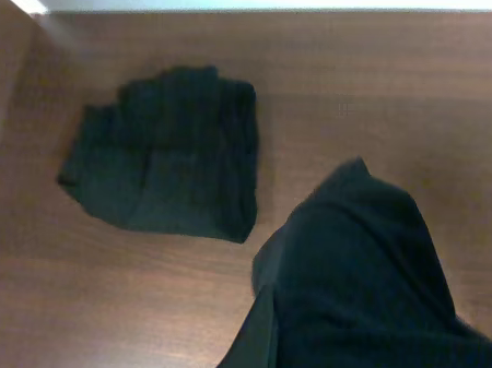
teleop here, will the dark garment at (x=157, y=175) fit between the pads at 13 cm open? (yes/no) No
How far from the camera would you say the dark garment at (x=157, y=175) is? 42.1 cm
